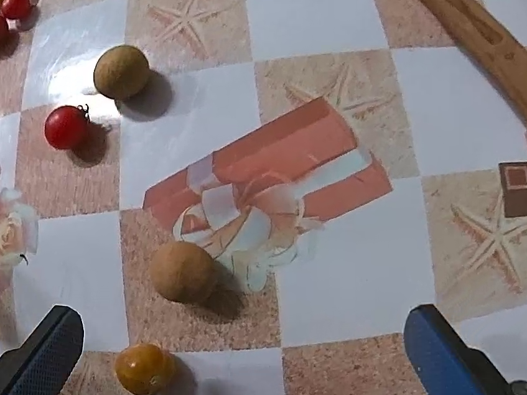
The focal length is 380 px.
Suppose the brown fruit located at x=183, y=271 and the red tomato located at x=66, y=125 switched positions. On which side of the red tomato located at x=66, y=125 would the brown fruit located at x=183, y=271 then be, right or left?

Left

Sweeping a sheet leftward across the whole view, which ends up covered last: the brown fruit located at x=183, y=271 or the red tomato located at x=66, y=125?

The red tomato

